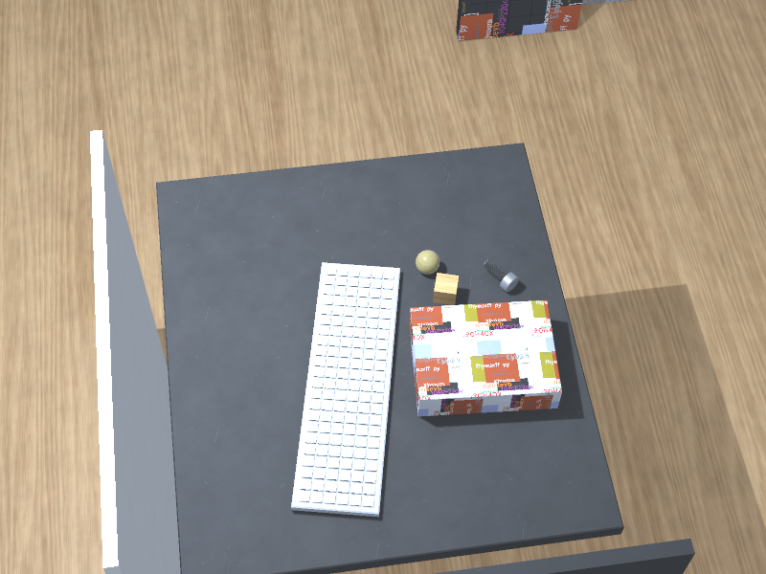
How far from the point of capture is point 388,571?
2.551m

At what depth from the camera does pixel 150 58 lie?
327.4cm

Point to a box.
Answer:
(484, 358)

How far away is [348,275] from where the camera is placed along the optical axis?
2.097 metres

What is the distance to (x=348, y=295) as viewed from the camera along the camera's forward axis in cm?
207.3

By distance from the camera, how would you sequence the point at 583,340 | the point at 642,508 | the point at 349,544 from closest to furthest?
the point at 349,544 < the point at 642,508 < the point at 583,340

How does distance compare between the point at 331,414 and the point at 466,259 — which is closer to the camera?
the point at 331,414

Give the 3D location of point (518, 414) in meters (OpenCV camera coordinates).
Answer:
(0.210, 0.198, 1.980)

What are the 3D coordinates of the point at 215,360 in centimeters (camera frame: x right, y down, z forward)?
(-26.5, 11.6, 202.5)

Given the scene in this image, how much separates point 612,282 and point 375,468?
1.181m

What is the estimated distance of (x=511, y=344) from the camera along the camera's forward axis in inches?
77.99

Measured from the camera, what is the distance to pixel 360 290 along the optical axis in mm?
2078

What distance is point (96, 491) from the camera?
2.636 m

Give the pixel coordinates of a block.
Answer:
(445, 289)

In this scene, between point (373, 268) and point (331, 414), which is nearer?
point (331, 414)

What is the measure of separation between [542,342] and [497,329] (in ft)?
0.237

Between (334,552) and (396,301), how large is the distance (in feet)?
1.415

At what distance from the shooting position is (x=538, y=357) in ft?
6.462

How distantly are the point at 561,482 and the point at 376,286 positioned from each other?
1.434 ft
